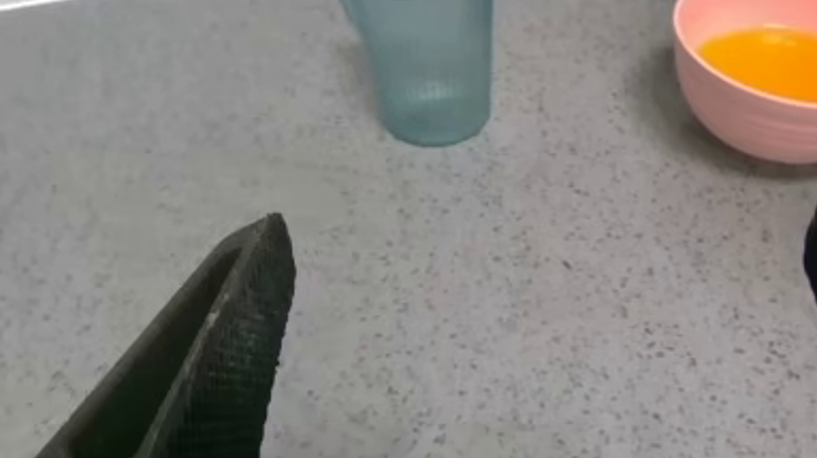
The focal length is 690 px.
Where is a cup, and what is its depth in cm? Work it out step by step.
Location: (417, 35)
Edges: (359, 35), (491, 35)
Size in pixels = 491 - 359 = 132 px
Physical size ≈ 7.4 cm
Distance from the camera = focal length * physical size / size in pixels = 690 * 7.4 / 132 = 38.7 cm
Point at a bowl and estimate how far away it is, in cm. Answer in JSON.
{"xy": [792, 109], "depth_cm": 34.5}
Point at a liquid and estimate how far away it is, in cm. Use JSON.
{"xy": [801, 60], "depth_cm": 44.0}
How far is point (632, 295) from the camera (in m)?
0.36
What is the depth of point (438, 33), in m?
0.37
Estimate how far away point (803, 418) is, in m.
0.32
